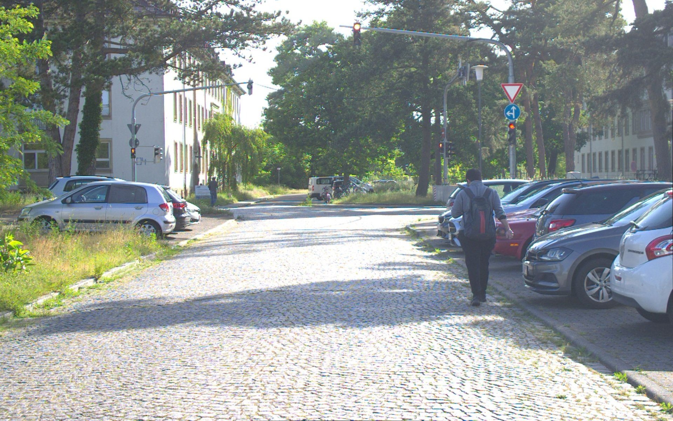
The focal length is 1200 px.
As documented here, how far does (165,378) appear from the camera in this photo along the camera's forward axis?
29.8ft

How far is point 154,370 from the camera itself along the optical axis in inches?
378

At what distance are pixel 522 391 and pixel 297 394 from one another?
66.0 inches

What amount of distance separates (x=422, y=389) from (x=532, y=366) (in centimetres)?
173

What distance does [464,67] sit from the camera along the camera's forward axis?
66420 mm

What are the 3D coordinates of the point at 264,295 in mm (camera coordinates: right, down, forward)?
(-927, 1176, 15887)

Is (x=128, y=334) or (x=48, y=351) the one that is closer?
(x=48, y=351)

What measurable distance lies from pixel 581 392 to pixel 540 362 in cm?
141

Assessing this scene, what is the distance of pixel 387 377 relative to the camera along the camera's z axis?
922 centimetres

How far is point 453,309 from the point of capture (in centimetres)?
1424

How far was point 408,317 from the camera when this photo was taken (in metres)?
13.4

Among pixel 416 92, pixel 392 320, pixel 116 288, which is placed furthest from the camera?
pixel 416 92

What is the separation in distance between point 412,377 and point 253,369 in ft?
4.24

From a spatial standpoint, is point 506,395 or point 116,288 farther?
point 116,288

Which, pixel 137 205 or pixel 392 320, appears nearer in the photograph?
pixel 392 320

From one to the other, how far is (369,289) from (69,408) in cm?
910

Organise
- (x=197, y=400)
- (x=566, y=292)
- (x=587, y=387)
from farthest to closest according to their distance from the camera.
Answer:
1. (x=566, y=292)
2. (x=587, y=387)
3. (x=197, y=400)

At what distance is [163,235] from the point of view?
25977 mm

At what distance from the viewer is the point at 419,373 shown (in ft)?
31.0

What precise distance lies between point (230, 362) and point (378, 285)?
7541mm

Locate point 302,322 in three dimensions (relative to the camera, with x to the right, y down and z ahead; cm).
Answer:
(-33, 121, 1256)

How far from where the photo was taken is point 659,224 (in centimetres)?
1170

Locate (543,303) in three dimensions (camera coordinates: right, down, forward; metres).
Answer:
(2.66, 1.23, 15.26)
